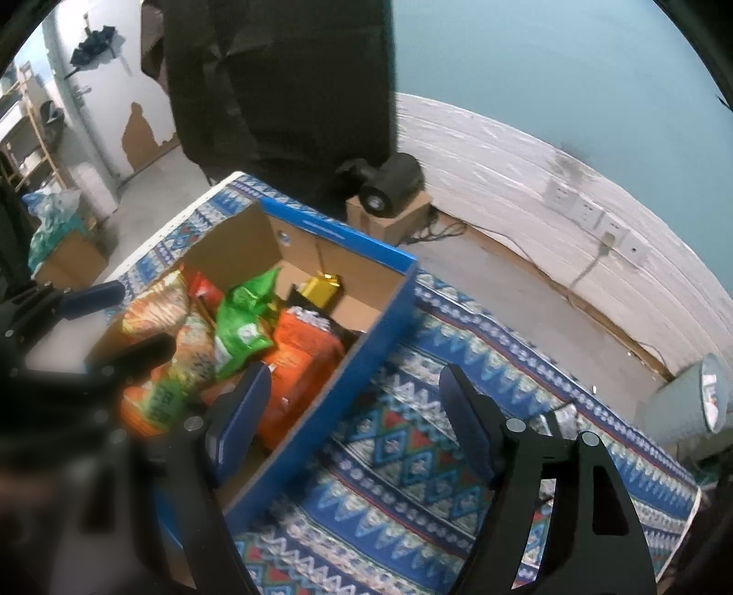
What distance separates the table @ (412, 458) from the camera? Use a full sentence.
The camera depth at the table @ (412, 458) is 0.23 m.
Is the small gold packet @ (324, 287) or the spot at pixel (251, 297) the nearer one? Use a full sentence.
The nearer to the camera, of the small gold packet @ (324, 287) and the spot at pixel (251, 297), is the spot at pixel (251, 297).
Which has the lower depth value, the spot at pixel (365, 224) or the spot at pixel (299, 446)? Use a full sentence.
Of the spot at pixel (299, 446) and the spot at pixel (365, 224), the one nearer the lens is the spot at pixel (299, 446).
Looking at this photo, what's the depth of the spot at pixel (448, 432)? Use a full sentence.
The range from the camera to the spot at pixel (448, 432) is 0.25 m.
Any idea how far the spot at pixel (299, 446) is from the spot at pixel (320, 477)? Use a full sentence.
From the spot at pixel (299, 446) to the spot at pixel (320, 477) it is 0.08 m.
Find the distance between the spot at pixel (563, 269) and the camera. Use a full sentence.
The spot at pixel (563, 269) appears at a camera distance of 0.68 m.
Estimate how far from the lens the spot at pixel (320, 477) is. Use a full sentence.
Relative to the camera, the spot at pixel (320, 477) sits at a depth of 0.23 m.
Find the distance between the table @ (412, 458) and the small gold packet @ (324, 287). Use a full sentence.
The actual distance between the table @ (412, 458) and the small gold packet @ (324, 287) is close to 0.21 m.
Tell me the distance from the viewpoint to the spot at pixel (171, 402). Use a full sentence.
From where the picture was taken, the spot at pixel (171, 402) is about 0.21 m away.
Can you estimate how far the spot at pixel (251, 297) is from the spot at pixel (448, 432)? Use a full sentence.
Measured in 3D, the distance from the spot at pixel (448, 432) to the spot at pixel (251, 297) is 0.24 m.
